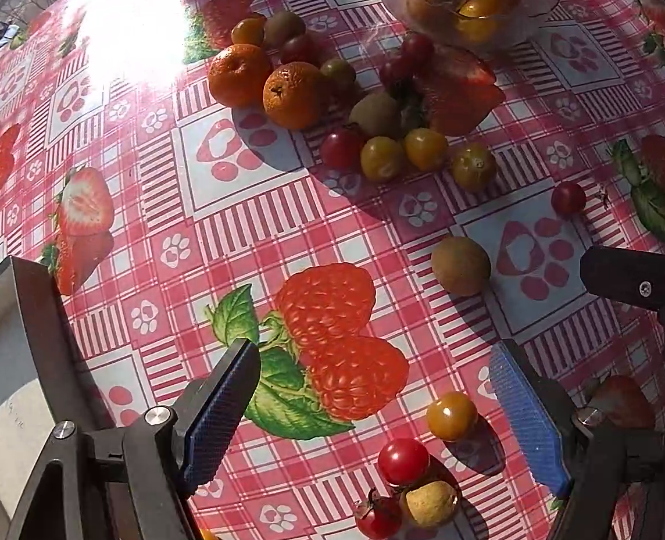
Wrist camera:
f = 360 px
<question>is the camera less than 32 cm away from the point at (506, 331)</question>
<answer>Yes</answer>
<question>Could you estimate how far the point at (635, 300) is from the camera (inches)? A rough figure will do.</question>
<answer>Roughly 3 in</answer>
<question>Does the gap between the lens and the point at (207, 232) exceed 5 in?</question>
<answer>Yes</answer>
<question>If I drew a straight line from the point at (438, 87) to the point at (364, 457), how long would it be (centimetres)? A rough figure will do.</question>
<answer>Roughly 20 cm</answer>
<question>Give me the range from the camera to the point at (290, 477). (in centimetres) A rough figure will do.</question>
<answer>Roughly 15 cm</answer>
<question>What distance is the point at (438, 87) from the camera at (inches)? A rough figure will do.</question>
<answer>Roughly 7 in</answer>
